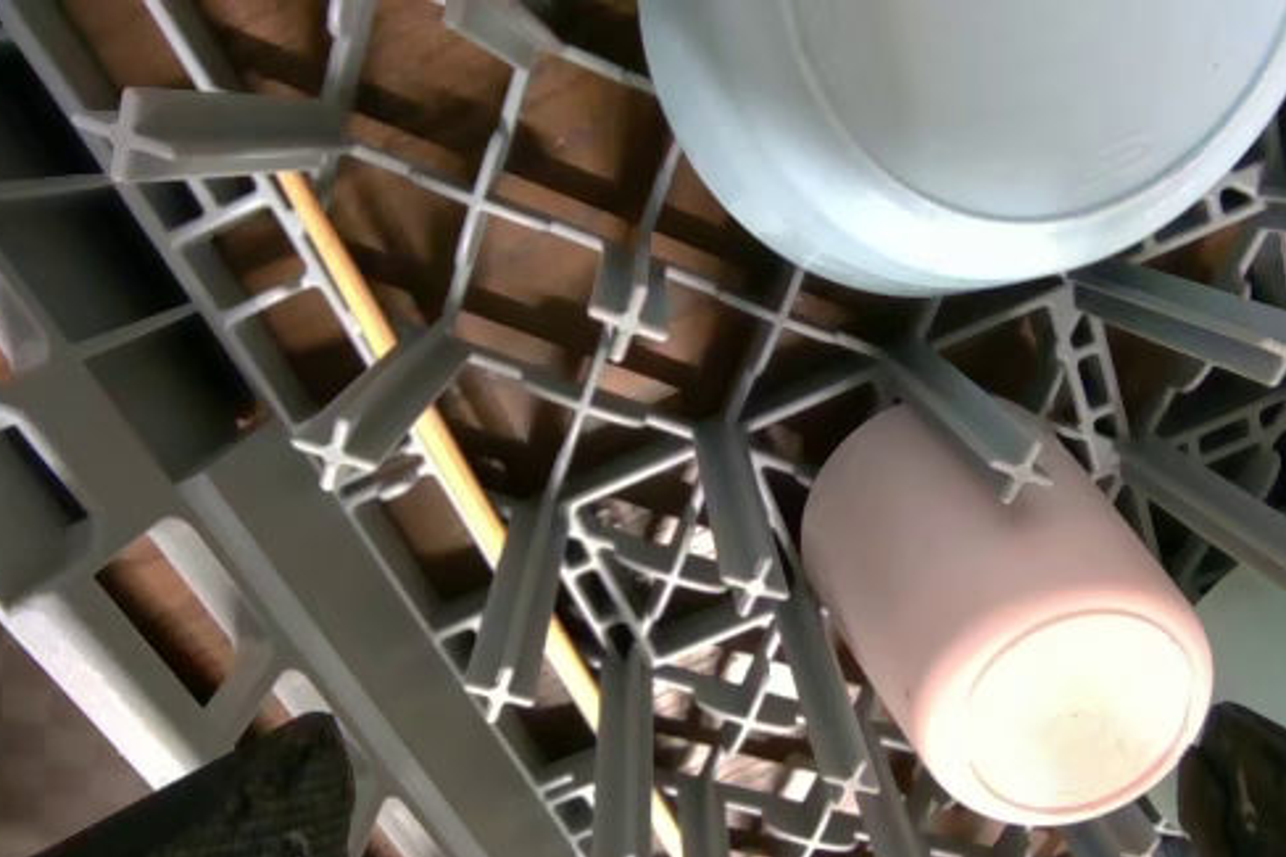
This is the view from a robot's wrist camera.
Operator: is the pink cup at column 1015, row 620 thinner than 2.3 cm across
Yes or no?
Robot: no
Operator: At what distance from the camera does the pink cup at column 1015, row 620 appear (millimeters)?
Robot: 149 mm
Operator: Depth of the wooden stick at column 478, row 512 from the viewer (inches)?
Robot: 8.9 in
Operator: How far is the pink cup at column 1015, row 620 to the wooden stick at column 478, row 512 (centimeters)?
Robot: 14.2 cm
